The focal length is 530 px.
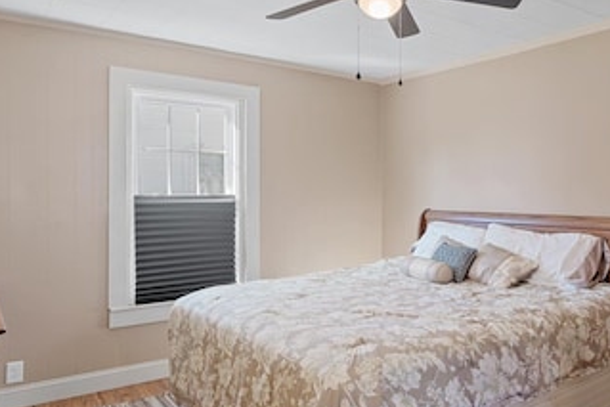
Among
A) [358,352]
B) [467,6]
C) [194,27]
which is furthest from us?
[194,27]

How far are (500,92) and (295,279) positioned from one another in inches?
84.0

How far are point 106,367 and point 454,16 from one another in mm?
3465

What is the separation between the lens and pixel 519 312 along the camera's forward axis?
2.47 metres

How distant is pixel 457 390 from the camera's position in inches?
80.5

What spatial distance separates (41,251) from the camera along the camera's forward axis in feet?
13.2

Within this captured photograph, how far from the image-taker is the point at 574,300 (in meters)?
2.63

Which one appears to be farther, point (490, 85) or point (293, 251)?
point (293, 251)

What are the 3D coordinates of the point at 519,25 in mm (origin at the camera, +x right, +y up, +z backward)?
(1437, 1194, -3263)

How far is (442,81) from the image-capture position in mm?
4525

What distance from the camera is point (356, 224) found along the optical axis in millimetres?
5228

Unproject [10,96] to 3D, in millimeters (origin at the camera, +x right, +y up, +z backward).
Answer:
(-1847, 710, -3920)

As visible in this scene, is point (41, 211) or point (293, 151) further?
point (293, 151)

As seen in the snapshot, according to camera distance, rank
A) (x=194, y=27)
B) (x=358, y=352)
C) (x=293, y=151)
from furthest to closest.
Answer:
(x=293, y=151), (x=194, y=27), (x=358, y=352)

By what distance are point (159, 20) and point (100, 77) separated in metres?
0.70

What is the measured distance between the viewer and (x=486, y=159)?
4073 mm

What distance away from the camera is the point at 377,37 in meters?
3.71

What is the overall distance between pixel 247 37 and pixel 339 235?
205cm

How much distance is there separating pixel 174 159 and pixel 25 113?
39.0 inches

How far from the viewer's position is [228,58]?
454 centimetres

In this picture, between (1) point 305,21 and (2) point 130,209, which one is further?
(2) point 130,209

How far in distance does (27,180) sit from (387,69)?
2858 mm

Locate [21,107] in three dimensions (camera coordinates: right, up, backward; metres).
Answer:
(-1.79, 0.64, -3.95)
